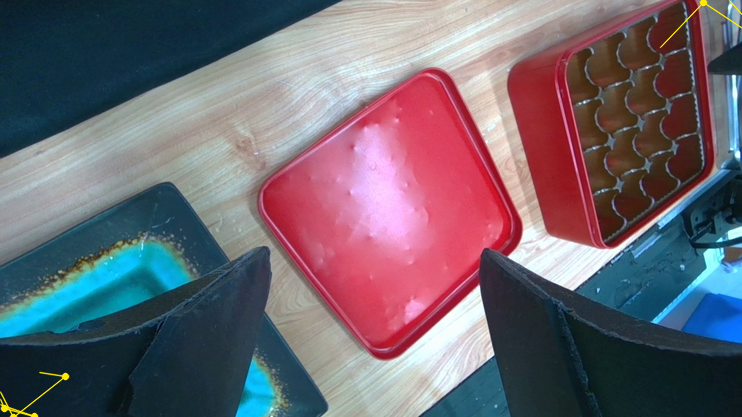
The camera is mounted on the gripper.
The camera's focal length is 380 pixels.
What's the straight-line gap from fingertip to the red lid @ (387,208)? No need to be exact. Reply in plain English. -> The distance separating the red lid @ (387,208) from the fingertips is 16 cm.
